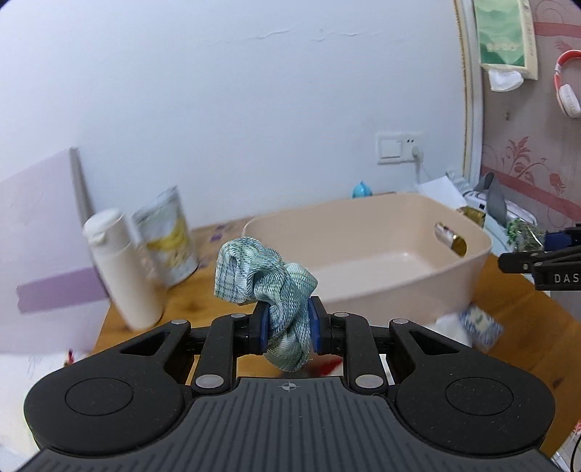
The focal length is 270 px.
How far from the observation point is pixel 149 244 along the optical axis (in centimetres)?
41.2

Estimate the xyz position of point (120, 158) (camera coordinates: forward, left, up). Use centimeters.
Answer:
(54.0, 40.5, 19.0)

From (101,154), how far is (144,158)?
0.396 feet

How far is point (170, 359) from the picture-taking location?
7.1 cm

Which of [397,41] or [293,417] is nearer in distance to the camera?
[293,417]

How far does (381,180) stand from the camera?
0.752m

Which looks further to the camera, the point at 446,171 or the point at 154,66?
the point at 446,171

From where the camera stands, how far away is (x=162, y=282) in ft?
1.453

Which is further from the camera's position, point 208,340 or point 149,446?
point 208,340

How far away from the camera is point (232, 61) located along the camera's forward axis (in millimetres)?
515

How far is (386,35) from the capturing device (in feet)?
1.827

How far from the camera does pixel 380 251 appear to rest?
450 millimetres

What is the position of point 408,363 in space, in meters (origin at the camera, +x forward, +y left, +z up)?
(0.070, -0.036, -0.038)

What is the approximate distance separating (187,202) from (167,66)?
13.41 inches

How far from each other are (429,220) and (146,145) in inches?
24.05

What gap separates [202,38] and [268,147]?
1.047 ft

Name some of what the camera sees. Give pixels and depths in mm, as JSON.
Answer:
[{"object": "banana snack pouch", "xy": [170, 239], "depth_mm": 443}, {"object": "white bottle", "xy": [123, 268], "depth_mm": 309}, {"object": "green plaid scrunchie", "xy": [266, 280], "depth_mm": 130}, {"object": "beige plastic bin", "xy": [366, 254], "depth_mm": 447}, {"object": "small tissue pack", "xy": [479, 327], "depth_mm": 265}]

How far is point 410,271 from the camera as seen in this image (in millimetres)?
411
